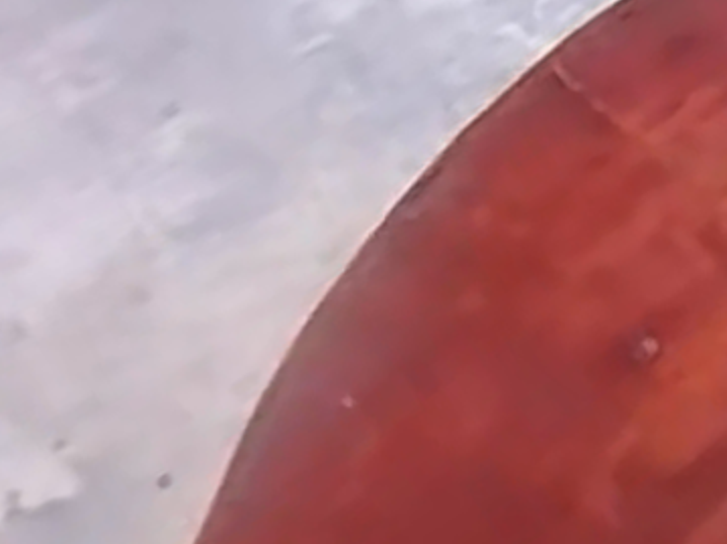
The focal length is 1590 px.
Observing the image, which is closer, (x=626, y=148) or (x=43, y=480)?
(x=626, y=148)

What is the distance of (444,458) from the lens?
1.445 ft

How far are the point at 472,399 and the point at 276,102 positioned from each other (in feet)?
2.547

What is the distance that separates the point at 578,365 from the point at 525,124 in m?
0.092

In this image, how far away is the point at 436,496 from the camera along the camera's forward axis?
43.3 centimetres

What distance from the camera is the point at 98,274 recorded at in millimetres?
1152

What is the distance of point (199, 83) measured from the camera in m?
1.232

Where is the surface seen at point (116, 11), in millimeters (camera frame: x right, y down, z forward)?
(-192, -205, 1275)

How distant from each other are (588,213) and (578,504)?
9.9 centimetres

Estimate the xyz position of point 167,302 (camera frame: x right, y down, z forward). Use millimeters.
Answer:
(-136, 21, 1131)

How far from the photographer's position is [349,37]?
4.140 ft

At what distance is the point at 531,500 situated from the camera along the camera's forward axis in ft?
1.416

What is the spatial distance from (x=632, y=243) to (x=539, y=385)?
0.056 meters

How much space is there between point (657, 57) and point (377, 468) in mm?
175

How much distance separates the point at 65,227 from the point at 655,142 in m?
0.751

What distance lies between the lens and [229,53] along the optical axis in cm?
124.0

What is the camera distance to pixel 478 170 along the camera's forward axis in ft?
1.632

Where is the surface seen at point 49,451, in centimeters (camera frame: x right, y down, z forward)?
(-20.5, 11.9, 107.2)

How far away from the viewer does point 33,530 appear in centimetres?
104.7
